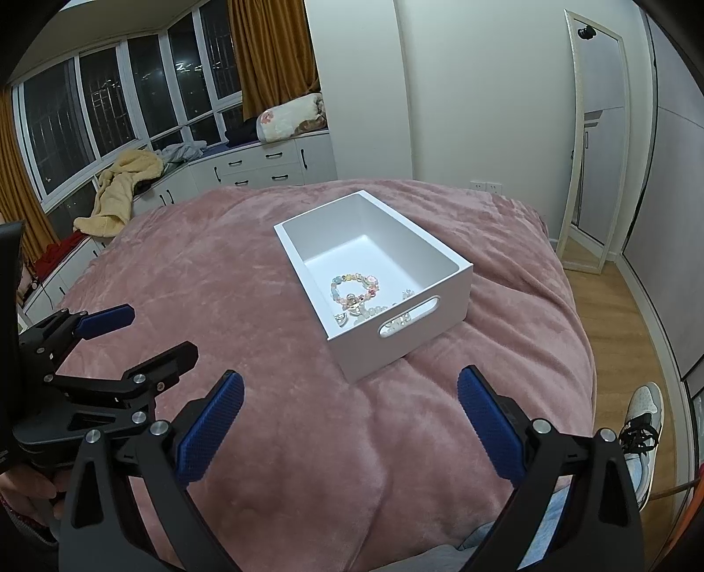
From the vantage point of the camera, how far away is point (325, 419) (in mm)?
288

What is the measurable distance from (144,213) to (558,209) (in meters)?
2.14

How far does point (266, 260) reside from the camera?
54.8 centimetres

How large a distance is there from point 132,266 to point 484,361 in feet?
2.69

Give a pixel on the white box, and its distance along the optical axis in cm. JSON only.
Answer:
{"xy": [445, 281], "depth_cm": 28.8}

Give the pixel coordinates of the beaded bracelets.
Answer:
(355,288)

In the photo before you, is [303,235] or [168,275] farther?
[168,275]

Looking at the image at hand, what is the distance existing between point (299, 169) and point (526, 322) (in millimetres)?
1674

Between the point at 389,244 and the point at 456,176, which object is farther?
the point at 456,176

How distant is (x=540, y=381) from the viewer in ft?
0.79

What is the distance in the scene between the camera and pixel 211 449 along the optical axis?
0.239ft

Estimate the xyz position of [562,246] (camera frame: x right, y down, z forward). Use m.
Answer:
(1.139, -0.253, 1.122)

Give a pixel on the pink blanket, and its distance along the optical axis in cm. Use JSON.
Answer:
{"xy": [219, 281], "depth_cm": 51.5}

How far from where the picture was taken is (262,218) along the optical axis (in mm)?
689

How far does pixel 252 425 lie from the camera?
0.29 metres

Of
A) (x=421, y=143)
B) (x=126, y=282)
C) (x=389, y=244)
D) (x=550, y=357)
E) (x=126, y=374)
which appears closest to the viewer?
(x=126, y=374)

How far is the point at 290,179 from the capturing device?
67.14 inches

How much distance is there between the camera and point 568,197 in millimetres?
949

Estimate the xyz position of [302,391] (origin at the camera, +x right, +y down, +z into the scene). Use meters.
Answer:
(-0.062, 0.123, 0.320)

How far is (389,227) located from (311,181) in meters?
1.43
